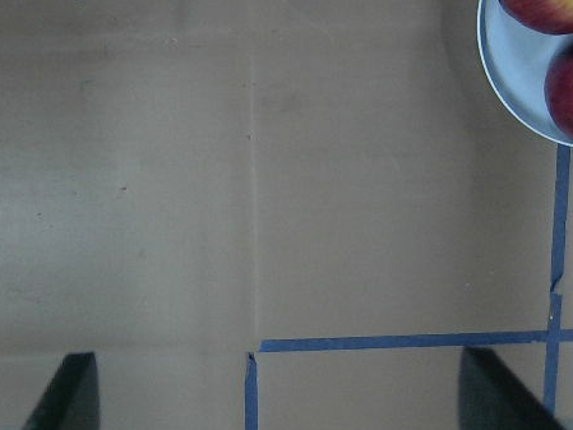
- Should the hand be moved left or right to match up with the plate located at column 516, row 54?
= right
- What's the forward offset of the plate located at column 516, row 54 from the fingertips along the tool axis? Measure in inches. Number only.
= 10.7
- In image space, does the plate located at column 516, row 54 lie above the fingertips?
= yes
